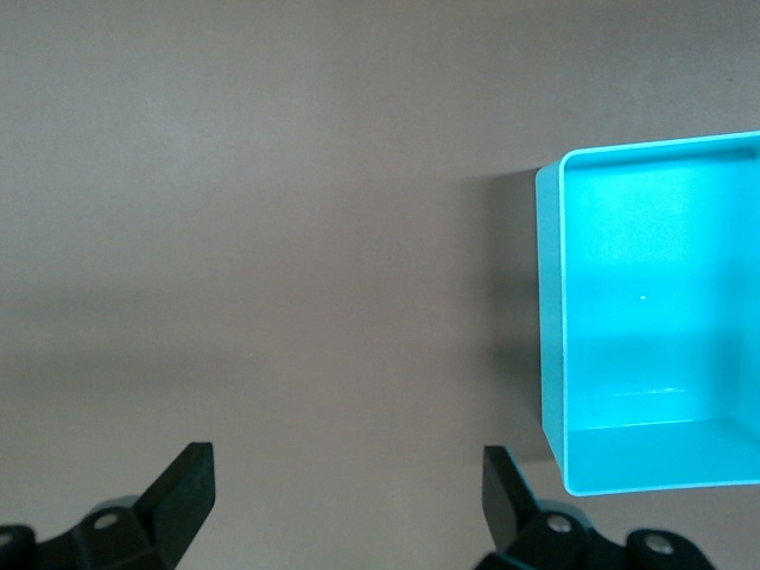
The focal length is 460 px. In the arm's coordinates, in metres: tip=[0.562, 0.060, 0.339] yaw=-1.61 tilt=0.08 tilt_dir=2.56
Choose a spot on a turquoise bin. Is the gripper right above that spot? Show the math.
Turquoise bin: pixel (650, 225)
Going straight down, the gripper lands at: (382, 283)
Gap right in the image ~ 0.283 m
Gap up in the image ~ 0.062 m
Image right, in the arm's axes = (cos(yaw), sin(yaw)) = (cos(-1.61), sin(-1.61)) = (-0.039, -0.999)
Image up, in the arm's axes = (-sin(yaw), cos(yaw)) = (0.999, -0.039)
Move = gap right * image right + gap up * image up = 0.283 * (-0.039, -0.999) + 0.062 * (0.999, -0.039) = (0.051, -0.285) m
Goal = tip + move = (0.562, 0.060) + (0.051, -0.285) = (0.613, -0.225) m
Distance to move = sqrt(0.051**2 + (-0.285)**2) = 0.290 m
Lined up (within 0.02 m)? 0.290 >= 0.02, so no
